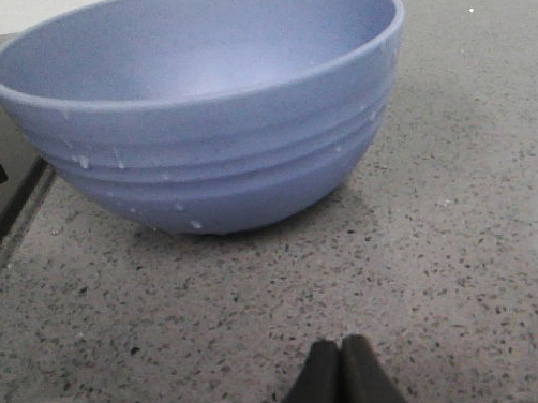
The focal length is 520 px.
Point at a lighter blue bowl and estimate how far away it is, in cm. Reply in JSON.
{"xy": [203, 110], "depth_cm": 14.4}
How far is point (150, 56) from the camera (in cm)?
25.9
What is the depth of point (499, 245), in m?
0.197
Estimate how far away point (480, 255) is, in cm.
19.4
